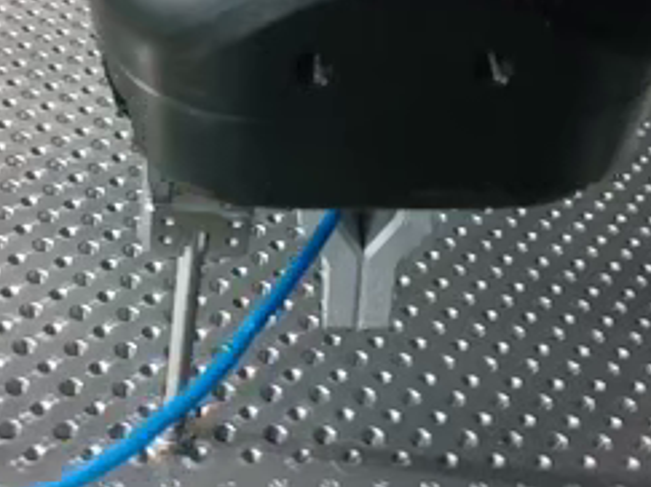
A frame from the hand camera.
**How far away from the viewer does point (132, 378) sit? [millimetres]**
325 millimetres

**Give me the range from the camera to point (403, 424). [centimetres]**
33.5 centimetres

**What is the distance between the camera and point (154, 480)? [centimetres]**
29.4 centimetres

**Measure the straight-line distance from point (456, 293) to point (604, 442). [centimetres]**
9.6 centimetres

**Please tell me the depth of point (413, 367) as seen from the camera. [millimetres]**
358 millimetres

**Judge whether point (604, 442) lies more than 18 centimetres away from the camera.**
Yes

